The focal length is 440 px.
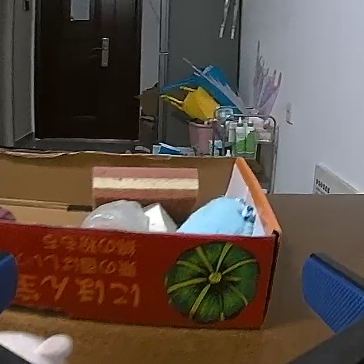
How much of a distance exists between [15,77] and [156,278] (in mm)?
4173

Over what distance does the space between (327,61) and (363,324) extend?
1484 mm

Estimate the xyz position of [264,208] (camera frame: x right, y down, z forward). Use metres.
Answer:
(0.060, 0.019, 0.316)

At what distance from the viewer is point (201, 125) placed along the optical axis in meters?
2.571

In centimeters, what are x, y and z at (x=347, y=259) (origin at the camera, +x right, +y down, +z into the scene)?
(15.8, 7.6, 39.4)

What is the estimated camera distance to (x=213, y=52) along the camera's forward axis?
2.961 meters

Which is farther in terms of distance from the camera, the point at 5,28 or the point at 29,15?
the point at 29,15

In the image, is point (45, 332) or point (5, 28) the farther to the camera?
point (5, 28)

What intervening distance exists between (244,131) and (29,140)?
3299 mm

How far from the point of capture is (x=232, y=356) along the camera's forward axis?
0.258 meters

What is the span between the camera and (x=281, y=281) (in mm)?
355

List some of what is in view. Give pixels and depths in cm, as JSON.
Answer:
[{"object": "red cardboard box", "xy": [67, 261], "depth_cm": 27.1}]

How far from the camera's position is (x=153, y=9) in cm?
449.1

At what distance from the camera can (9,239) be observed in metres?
0.267

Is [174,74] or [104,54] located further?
[104,54]

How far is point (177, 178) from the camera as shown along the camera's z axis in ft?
1.363

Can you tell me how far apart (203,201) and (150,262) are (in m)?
0.230

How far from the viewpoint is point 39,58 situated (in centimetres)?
452.7
